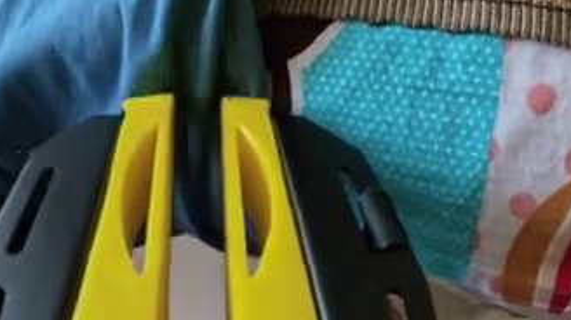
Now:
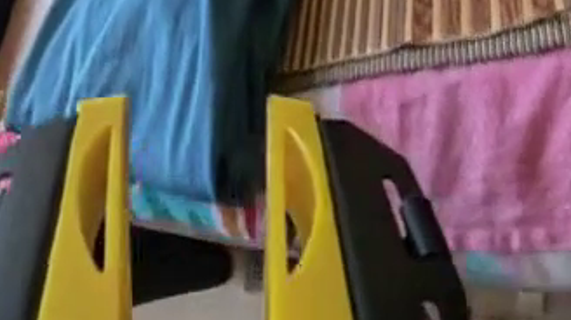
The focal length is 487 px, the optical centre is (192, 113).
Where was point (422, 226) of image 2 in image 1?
on the gripper
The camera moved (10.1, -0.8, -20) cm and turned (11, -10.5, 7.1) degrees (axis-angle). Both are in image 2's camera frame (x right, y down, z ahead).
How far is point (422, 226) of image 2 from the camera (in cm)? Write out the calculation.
In image 1: it moves with the camera, so can't triangulate
Depth by eye ≈ 8.2 cm
